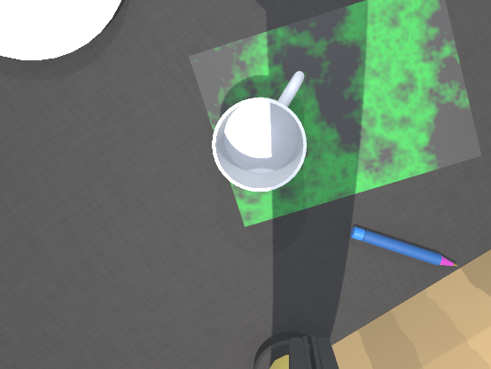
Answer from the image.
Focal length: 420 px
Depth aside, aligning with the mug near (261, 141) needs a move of 2 centimetres to the left and 0 centimetres up.
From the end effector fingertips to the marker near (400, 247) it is 41 centimetres.
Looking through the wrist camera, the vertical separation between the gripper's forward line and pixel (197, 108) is 4 centimetres up.
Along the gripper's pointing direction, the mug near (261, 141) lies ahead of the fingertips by 38 centimetres.
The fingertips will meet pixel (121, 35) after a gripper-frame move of 17 centimetres to the left, 12 centimetres up and 38 centimetres forward.
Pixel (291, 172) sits 31 centimetres from the gripper's fingertips.
